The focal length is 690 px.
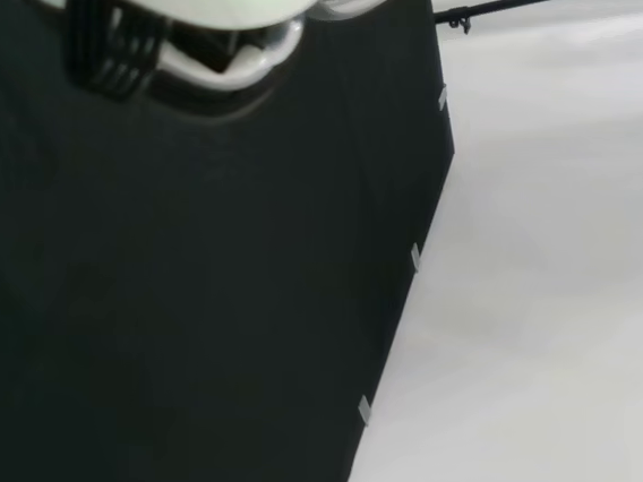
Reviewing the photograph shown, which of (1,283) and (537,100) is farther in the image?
(537,100)

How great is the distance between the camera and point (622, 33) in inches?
46.13

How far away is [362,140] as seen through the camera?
0.78 metres

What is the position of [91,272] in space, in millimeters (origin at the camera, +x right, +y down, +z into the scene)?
(-134, 18, 407)

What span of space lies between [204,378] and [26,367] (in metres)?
0.17

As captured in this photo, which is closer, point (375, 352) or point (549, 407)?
point (549, 407)

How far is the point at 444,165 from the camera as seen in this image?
1.09 meters

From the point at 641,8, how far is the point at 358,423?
88.9 cm

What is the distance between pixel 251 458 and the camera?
0.59 metres

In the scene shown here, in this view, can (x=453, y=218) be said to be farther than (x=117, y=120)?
Yes

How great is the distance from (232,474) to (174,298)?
176 mm

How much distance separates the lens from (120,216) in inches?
16.79

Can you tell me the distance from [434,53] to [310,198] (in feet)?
1.46

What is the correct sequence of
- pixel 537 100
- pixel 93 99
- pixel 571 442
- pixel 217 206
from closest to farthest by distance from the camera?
pixel 93 99 < pixel 217 206 < pixel 571 442 < pixel 537 100

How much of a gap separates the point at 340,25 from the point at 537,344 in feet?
1.47

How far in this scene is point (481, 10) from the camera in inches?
48.24

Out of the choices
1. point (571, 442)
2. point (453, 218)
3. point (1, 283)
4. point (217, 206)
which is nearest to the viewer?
point (1, 283)

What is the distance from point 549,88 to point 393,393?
23.63 inches

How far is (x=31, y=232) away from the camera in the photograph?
1.202 feet

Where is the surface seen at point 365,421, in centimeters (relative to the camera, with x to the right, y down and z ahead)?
(5.3, 22.0, 83.8)

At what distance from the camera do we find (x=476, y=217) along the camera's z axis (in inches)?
40.12

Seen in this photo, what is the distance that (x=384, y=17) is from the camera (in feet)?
2.67

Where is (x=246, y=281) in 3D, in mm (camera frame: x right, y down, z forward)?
(-61, 33, 566)
